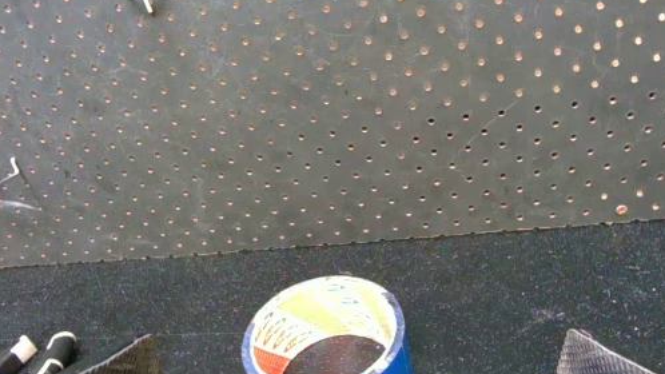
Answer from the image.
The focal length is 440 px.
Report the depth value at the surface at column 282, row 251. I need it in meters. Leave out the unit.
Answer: 0.401
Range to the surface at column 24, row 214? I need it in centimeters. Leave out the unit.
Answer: 44.2
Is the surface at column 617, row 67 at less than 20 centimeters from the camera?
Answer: no
